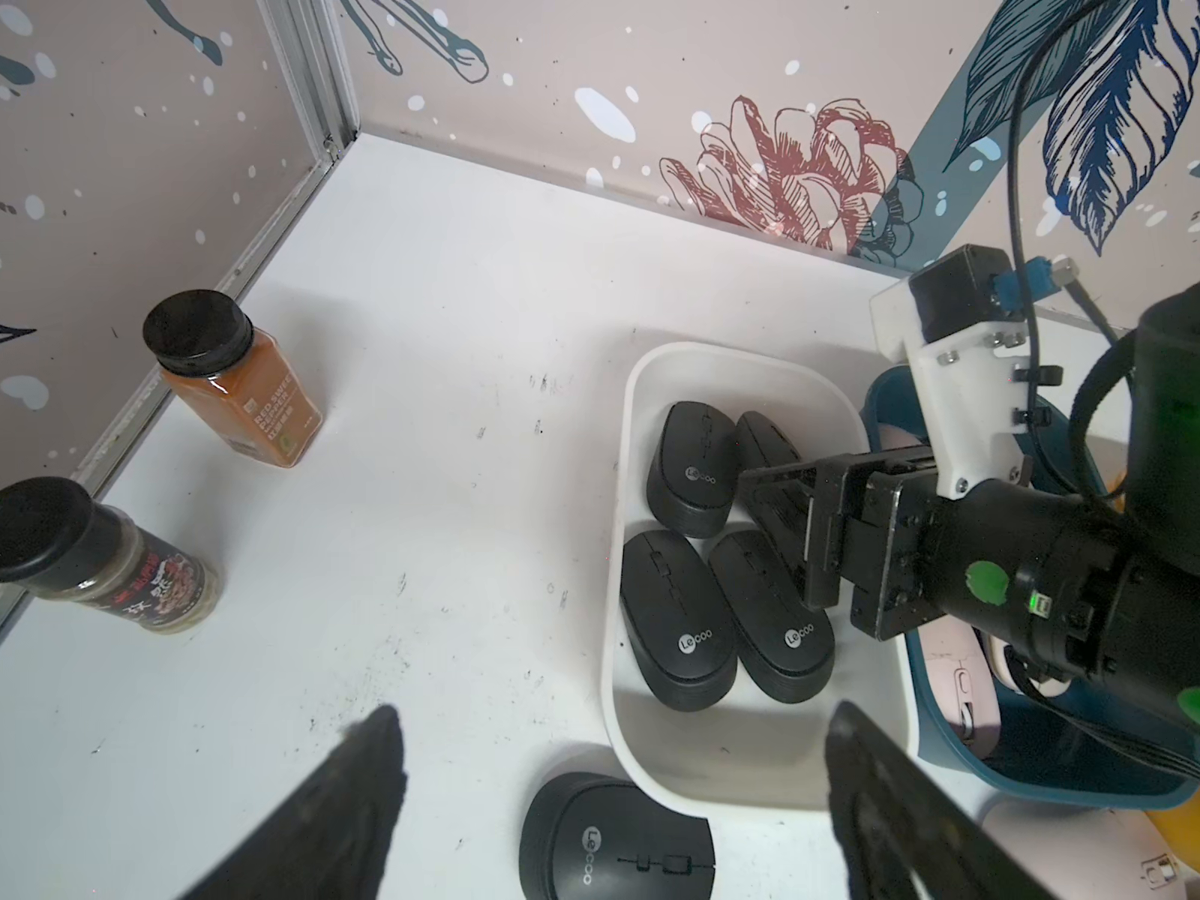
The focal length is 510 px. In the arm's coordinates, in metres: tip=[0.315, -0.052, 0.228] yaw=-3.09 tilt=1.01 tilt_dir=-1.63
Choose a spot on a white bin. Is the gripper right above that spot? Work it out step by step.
White bin: pixel (736, 769)
Where the gripper would land: (543, 748)
Offset right in the picture ≈ 0.109 m
Offset up in the picture ≈ -0.010 m
Picture right, in the arm's axes = (cos(yaw), sin(yaw)) = (cos(-3.09), sin(-3.09)) = (-0.999, -0.052)
Picture up, in the arm's axes = (-sin(yaw), cos(yaw)) = (0.052, -0.999)
Move = offset right × picture right + offset up × picture up = 0.109 × (-0.999, -0.052) + (-0.010) × (0.052, -0.999) = (-0.109, 0.004) m
Goal = tip + move = (0.315, -0.052) + (-0.109, 0.004) = (0.206, -0.048) m
Length of the move = √((-0.109)² + 0.004²) = 0.109 m
Lined up (within 0.02 m)? 0.109 ≥ 0.02, so no
